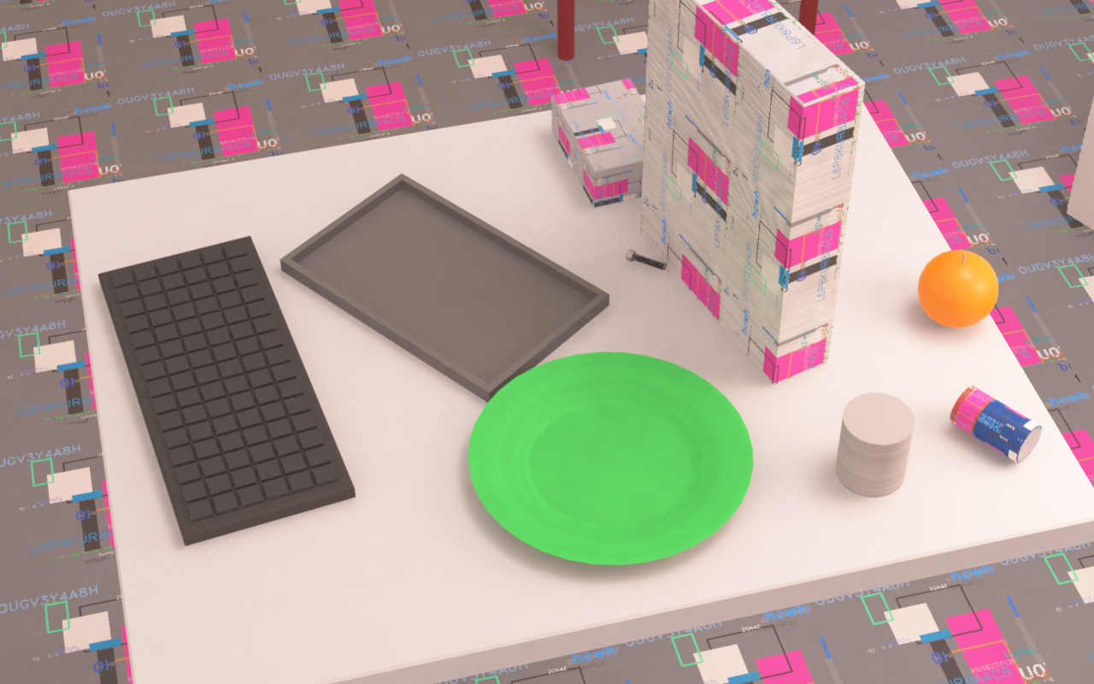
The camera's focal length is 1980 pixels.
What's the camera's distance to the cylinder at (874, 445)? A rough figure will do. 5 ft
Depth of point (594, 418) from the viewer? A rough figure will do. 5 ft
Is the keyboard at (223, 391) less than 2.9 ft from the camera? Nope
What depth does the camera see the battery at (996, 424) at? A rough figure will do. 5 ft
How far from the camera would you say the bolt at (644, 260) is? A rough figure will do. 5 ft
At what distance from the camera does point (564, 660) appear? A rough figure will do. 8 ft
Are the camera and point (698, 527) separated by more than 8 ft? Nope
